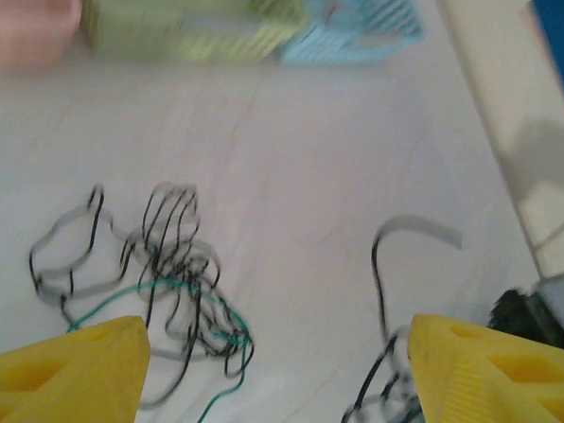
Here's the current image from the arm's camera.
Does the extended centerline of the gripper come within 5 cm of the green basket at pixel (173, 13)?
no
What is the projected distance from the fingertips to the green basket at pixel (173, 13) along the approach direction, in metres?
roughly 0.27 m
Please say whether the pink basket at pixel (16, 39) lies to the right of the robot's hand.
no
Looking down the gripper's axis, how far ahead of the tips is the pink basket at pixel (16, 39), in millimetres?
roughly 213 mm
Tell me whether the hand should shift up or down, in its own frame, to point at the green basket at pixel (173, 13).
up
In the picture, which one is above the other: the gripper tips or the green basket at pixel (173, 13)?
the green basket at pixel (173, 13)
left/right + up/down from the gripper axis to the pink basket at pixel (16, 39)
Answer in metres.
left 0.18 m, up 0.06 m
